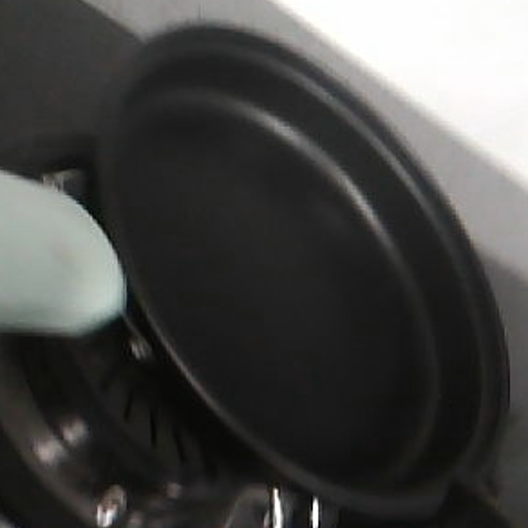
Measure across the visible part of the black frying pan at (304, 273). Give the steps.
Real size ≈ 15.3 cm
Opposite edges: (117, 87), (485, 455)
Size in pixels = √((485 - 117)² + (455 - 87)²) = 520 px
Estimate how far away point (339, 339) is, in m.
0.290
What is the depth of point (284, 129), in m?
0.318
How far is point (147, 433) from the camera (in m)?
0.263
